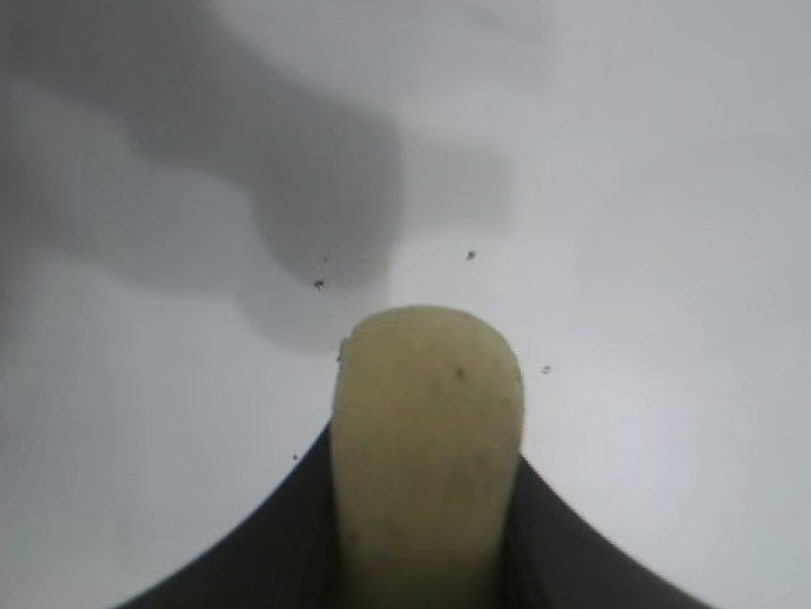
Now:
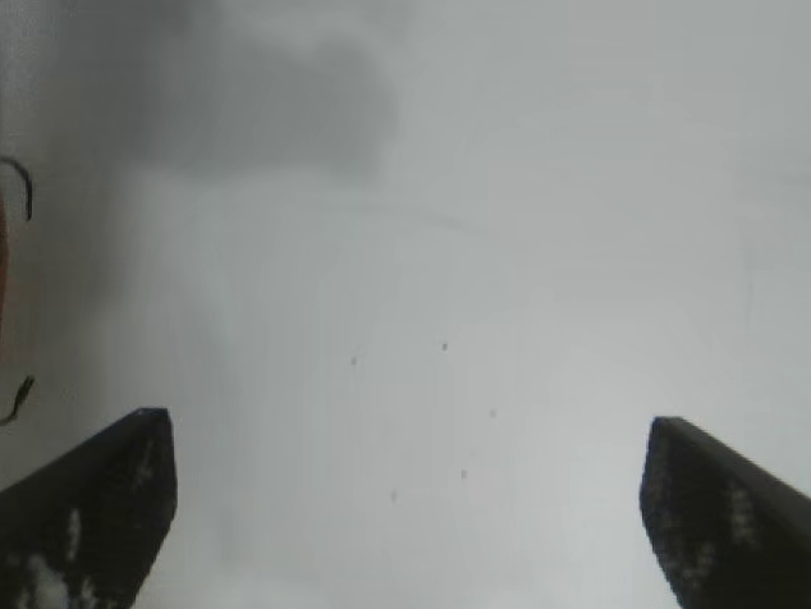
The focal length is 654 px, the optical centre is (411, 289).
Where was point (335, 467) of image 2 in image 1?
[283, 435]
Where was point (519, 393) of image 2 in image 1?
[584, 309]
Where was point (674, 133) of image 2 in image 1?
out of view
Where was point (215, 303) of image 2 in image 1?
[61, 164]
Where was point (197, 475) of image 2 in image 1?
[55, 452]
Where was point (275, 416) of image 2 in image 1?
[179, 355]
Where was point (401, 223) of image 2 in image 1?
[383, 15]
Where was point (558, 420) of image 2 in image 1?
[645, 351]
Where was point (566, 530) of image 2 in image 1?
[652, 521]
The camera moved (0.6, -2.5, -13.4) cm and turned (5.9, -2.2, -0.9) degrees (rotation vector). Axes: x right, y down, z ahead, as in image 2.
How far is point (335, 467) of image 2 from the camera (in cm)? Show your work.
In image 1: (283, 435)
Lens distortion: small
Corrected for the turn = (283, 435) rotated by (-5.9, 2.2, 0.9) degrees = (303, 504)
Disparity in y = 504 − 467 = 37 px
Pixels from centre = 504 − 289 = 215 px
Depth = (focal length × move down − pixels from centre × move ahead) ÷ disparity = (654 × (-2.5) − 215 × (-13.4)) ÷ 37 = (-1635 − (-2881)) ÷ 37 = 1246 ÷ 37 = 33.7 cm
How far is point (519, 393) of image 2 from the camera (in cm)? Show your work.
In image 1: (584, 309)
Lens distortion: small
Corrected for the turn = (584, 309) rotated by (-5.9, 2.2, 0.9) degrees = (612, 380)
Disparity in x = 612 − 519 = 93 px
Pixels from centre = 612 − 411 = 201 px
Depth = (focal length × move right − pixels from centre × move ahead) ÷ disparity = (654 × 0.6 − 201 × (-13.4)) ÷ 93 = (392.4 − (-2693.4)) ÷ 93 = 3085.8 ÷ 93 = 33.2 cm
